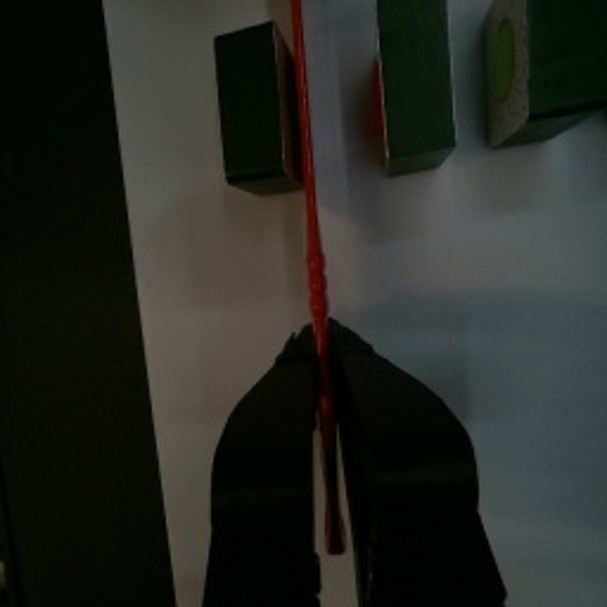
Estimate depth: the surface at [174, 390]. [millimetres] Write numbers in words. -> One hundred seventy-seven millimetres.
Estimate how far from the lens the block at [254, 107] is. [millimetres] Write numbers in words. -> One hundred eighteen millimetres.
So is the surface at [209, 141] further from the camera than 280 millimetres, would you say? -> No.
camera to the surface at [278, 238] distance pls
[millimetres] Write numbers in words. -> One hundred fifty-eight millimetres.
Next, the distance between the block at [254, 107] and the surface at [193, 100]. [millimetres] Write numbers in words. -> Fifty-five millimetres.
Less than 90 millimetres from the camera: is that where the surface at [371, 269] is? -> No.
